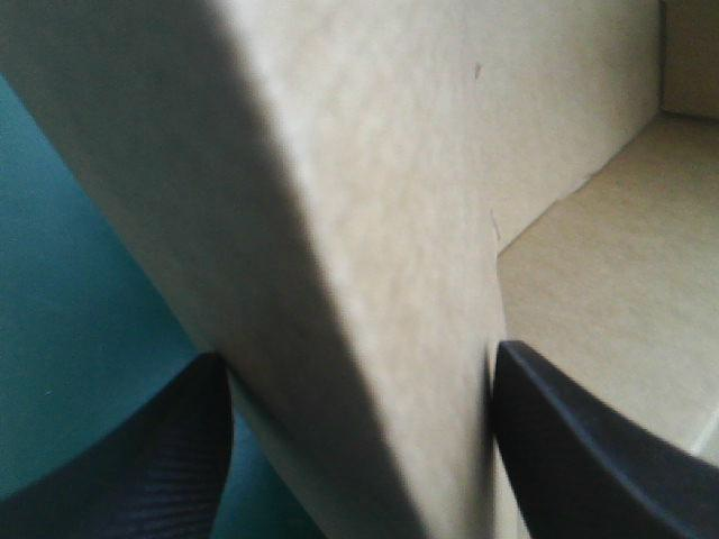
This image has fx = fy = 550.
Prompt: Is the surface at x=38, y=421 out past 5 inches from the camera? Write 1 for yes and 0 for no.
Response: 1

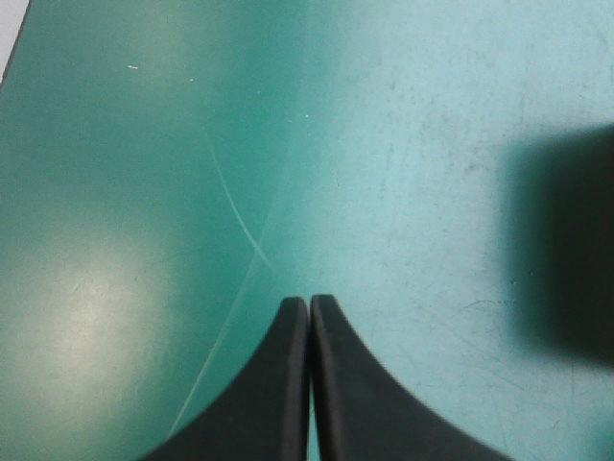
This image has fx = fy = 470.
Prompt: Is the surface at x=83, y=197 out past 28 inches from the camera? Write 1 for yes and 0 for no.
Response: 0

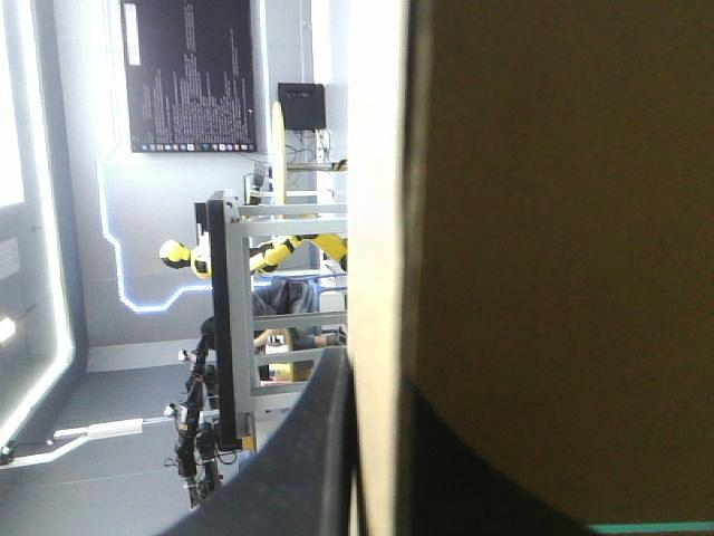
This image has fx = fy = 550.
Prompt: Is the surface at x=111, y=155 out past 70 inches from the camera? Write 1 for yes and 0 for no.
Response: 1

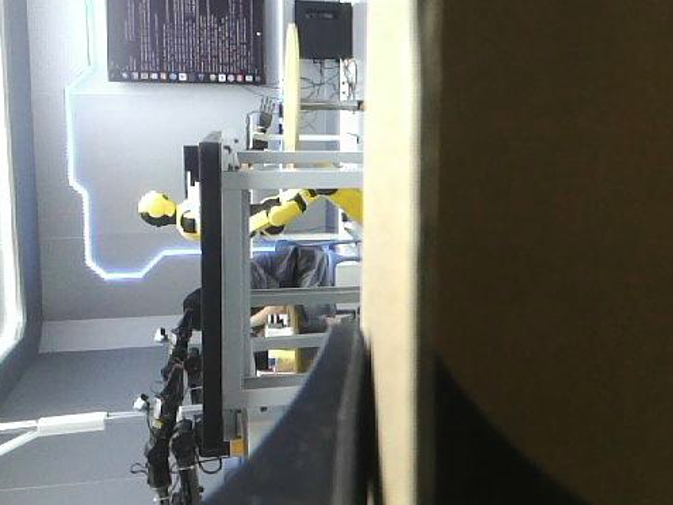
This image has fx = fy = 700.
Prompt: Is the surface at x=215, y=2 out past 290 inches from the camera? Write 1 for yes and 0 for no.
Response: 0

